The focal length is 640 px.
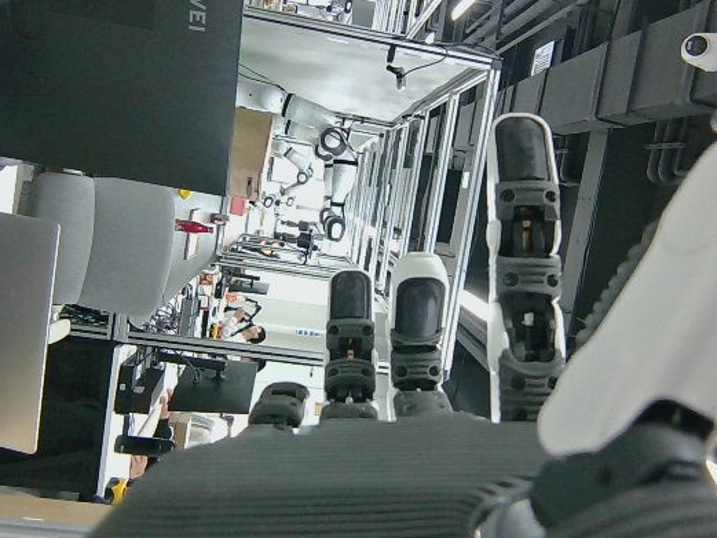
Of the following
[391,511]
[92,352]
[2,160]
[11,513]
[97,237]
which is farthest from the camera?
[92,352]

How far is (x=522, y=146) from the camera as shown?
196 millimetres

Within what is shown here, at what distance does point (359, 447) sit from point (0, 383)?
867 millimetres

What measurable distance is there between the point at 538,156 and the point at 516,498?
0.119m

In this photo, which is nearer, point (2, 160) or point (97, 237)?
point (2, 160)

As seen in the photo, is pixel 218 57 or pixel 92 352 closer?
pixel 218 57

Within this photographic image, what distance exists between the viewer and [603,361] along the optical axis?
10.4 cm

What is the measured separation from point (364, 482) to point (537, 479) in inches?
2.20

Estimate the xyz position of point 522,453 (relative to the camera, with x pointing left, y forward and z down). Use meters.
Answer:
(-0.033, 0.128, 0.037)

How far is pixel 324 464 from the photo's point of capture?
0.504 feet

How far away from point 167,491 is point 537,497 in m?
0.083

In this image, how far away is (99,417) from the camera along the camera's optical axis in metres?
2.271

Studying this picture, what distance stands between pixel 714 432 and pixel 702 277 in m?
0.023

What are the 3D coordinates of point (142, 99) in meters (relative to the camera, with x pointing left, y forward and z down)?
(0.267, 0.791, -0.210)

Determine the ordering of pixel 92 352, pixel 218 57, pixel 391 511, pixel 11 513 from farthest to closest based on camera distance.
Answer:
pixel 92 352 > pixel 218 57 > pixel 11 513 > pixel 391 511

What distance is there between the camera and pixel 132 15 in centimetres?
73.6

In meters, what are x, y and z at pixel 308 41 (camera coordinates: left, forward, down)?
(0.184, 2.366, -0.846)

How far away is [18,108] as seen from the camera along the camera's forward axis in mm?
807

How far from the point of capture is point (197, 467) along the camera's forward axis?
14.2 centimetres

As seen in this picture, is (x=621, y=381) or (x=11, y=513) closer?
(x=621, y=381)

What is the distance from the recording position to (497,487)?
0.113 metres

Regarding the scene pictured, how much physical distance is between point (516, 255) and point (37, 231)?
0.780 meters

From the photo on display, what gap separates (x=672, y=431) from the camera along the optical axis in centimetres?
9.2
